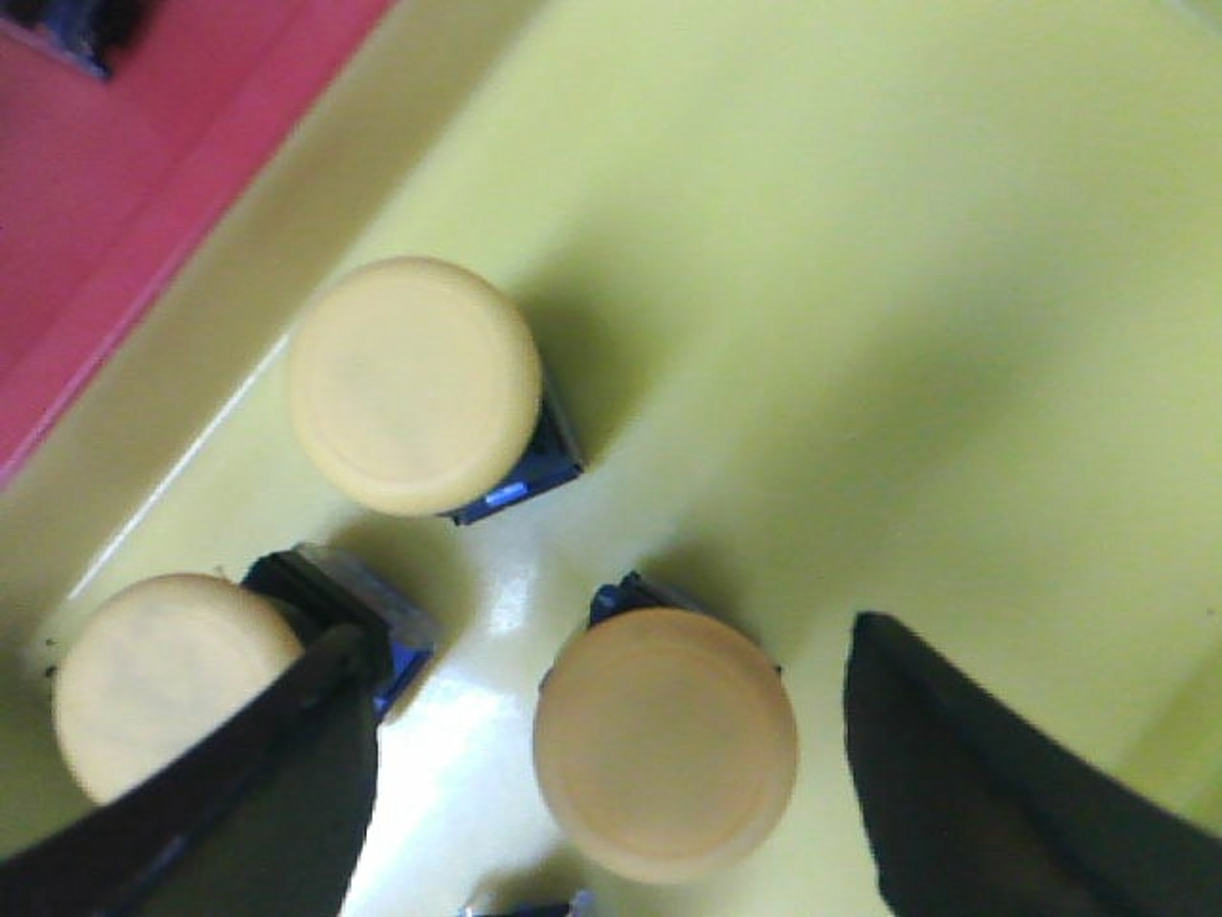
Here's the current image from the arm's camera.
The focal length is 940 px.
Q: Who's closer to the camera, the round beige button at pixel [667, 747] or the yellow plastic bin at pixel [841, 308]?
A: round beige button
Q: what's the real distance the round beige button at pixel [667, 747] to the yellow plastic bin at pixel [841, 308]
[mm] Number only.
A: 112
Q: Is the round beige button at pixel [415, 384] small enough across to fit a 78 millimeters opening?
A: yes
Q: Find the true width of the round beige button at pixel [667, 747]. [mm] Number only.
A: 39
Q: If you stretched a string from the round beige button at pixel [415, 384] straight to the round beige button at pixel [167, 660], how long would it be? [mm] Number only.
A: 55
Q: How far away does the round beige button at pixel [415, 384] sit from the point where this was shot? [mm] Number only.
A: 137
